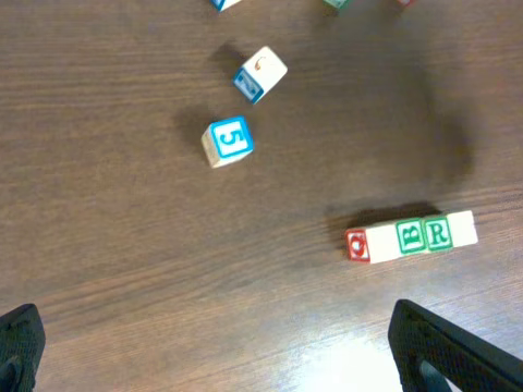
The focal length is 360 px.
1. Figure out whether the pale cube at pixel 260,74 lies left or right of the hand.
Going by the photo, right.
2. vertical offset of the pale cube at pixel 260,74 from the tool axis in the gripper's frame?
The gripper should go 3 centimeters up.
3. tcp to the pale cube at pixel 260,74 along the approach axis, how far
Close to 24 centimeters.
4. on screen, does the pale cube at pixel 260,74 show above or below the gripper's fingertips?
The pale cube at pixel 260,74 appears above the gripper's fingertips in the photo.
